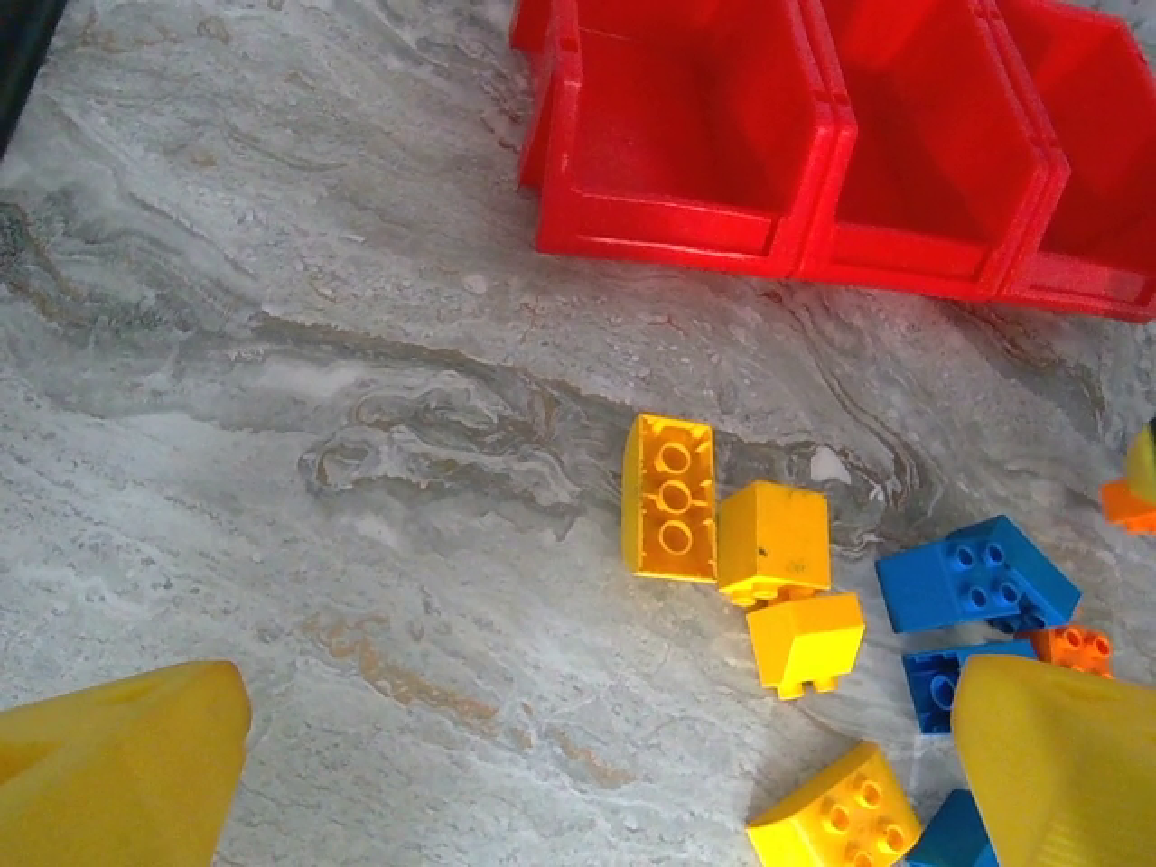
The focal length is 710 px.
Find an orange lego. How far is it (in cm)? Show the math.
Position in the image: (1081, 649)
Opposite edges: (1023, 637), (1109, 654)
Size in the image = sqrt((1109 - 1023)^2 + (654 - 637)^2) = 88 px
Physical size: about 3.7 cm
Distance from the camera = focal length * physical size / size in the image = 710 * 3.7 / 88 = 29.9 cm
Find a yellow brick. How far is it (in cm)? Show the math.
Position in the image: (669, 465)
Opposite edges: (669, 419), (669, 577)
Size in the image = 577 - 419 = 158 px
Physical size: about 6.2 cm
Distance from the camera = focal length * physical size / size in the image = 710 * 6.2 / 158 = 27.9 cm
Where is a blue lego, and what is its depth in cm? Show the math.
Position in the image: (985, 573)
Opposite edges: (884, 596), (1053, 566)
Size in the image = sqrt((1053 - 884)^2 + (596 - 566)^2) = 172 px
Physical size: about 7.3 cm
Distance from the camera = focal length * physical size / size in the image = 710 * 7.3 / 172 = 30.1 cm
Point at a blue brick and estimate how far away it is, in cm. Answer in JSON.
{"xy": [952, 840], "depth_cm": 25.9}
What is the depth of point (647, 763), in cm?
25.3
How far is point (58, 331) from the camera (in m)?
0.247
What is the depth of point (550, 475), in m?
0.283
